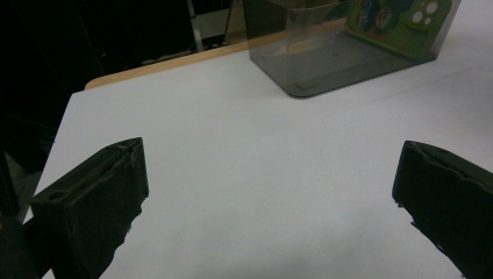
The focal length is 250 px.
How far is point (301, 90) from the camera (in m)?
0.293
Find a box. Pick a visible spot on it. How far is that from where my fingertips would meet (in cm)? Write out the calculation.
Where the fingertips would meet: at (268, 156), depth ≈ 11.4 cm
Box: at (326, 43), depth ≈ 26.4 cm
Ahead = object depth − fingertip depth = 26.4 − 11.4 = 15.0 cm
Right of the fingertips ≈ 7.4 cm
Down from the fingertips ≈ -10.8 cm
Distance = √(ahead² + right² + down²) = √(15.0² + 7.4² + (-10.8)²) = 19.9 cm
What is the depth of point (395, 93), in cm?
28.7
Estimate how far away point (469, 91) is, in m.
0.275
